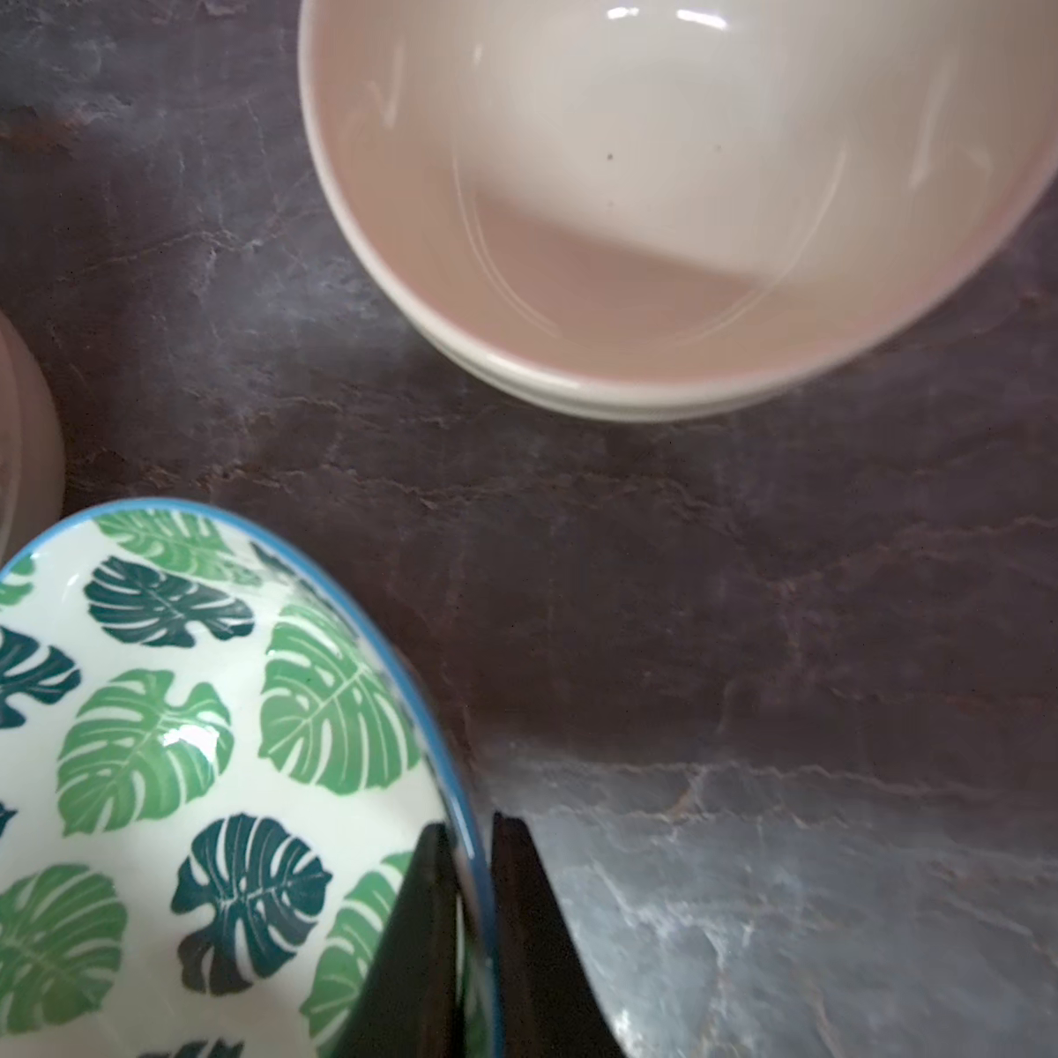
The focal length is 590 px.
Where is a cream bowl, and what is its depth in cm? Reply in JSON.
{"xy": [657, 204], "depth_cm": 14.0}
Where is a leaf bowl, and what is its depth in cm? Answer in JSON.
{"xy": [187, 777], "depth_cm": 14.0}
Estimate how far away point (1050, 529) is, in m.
0.126
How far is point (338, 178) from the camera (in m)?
0.093
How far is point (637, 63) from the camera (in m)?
0.137
